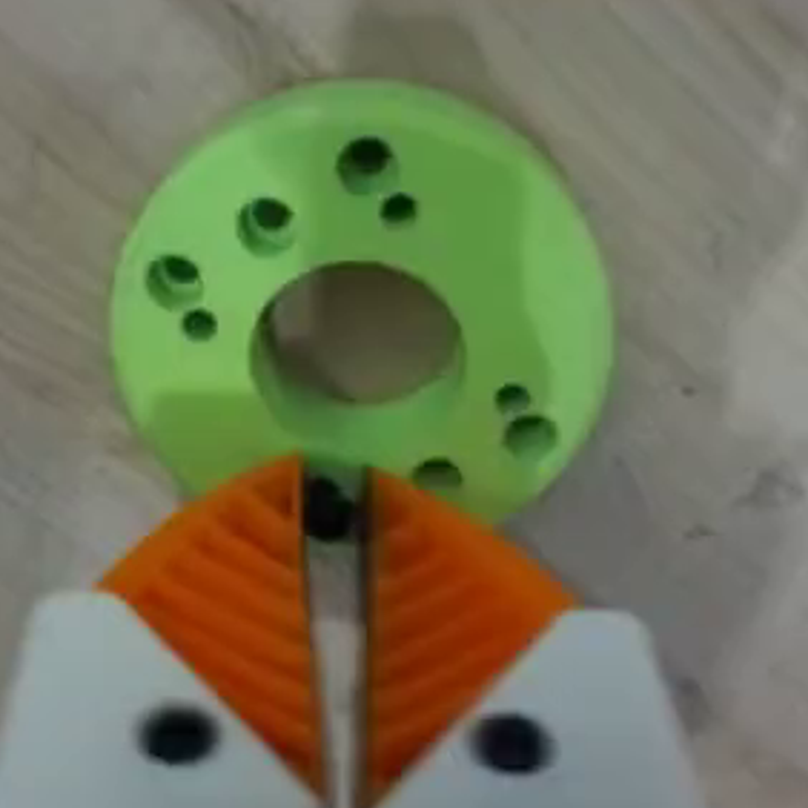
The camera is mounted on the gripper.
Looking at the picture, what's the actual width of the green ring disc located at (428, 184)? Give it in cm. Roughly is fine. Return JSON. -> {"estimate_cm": 8}
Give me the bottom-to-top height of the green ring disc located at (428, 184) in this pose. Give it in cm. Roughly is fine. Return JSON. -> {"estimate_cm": 3}
